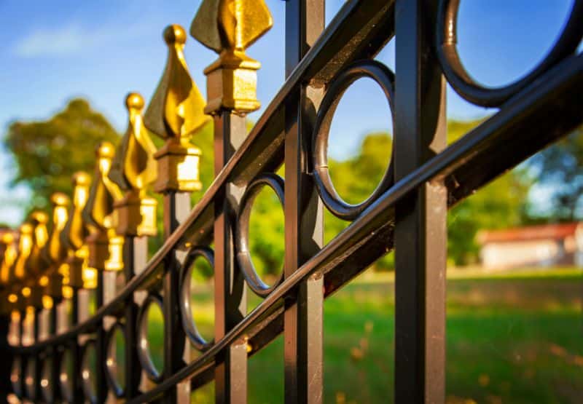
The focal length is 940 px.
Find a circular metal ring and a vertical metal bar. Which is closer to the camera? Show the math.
Circular metal ring: at (325, 132), depth ≈ 70.6 cm
Vertical metal bar: at (130, 312), depth ≈ 106.2 cm
Comparison: 70.6 < 106.2
Closer to the camera: circular metal ring
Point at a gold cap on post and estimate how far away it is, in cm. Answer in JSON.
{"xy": [175, 119], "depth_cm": 94.0}
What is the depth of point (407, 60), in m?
0.637
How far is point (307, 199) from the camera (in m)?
0.728
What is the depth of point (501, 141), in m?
0.594
